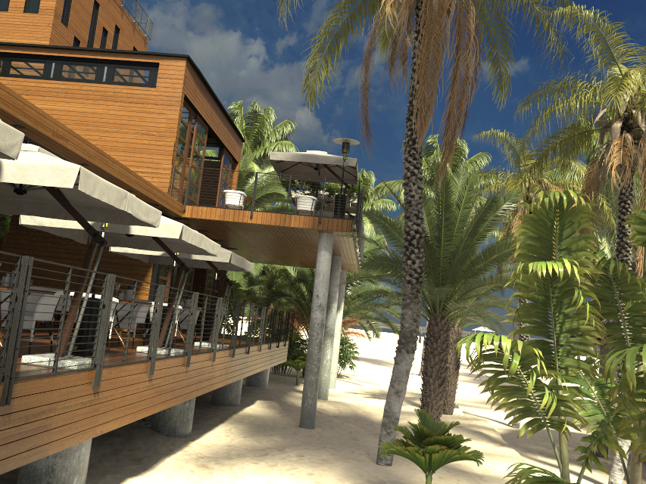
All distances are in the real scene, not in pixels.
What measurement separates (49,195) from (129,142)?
8.93 meters

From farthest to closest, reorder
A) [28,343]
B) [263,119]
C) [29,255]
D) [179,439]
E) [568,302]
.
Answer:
[263,119]
[29,255]
[179,439]
[28,343]
[568,302]

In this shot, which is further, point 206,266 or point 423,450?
point 206,266

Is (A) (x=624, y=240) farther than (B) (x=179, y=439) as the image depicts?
Yes

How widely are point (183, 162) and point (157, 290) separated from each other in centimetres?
1004

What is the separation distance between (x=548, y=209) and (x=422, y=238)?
6961 millimetres

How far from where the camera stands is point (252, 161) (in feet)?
142

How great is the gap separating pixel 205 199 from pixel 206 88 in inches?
235

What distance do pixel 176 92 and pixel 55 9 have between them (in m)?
12.8

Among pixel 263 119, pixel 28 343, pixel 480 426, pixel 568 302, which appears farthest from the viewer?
pixel 263 119

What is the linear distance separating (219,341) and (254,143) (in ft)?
88.2

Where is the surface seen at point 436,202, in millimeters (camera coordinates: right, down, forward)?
(2500, -878, 14820)

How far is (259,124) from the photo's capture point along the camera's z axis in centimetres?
4311

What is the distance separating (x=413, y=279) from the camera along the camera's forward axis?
42.5 ft

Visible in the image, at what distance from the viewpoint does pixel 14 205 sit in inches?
332

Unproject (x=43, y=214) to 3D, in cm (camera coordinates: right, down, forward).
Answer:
(-352, -35, 839)

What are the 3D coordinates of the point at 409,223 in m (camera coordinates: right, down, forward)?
(1.68, -0.36, 13.10)

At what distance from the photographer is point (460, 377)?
150ft

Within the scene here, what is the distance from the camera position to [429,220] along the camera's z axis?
14884 mm

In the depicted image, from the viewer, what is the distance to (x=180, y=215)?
16615 millimetres

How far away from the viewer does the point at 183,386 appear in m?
10.3

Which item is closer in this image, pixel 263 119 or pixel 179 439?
pixel 179 439

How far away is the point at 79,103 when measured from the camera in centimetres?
1705
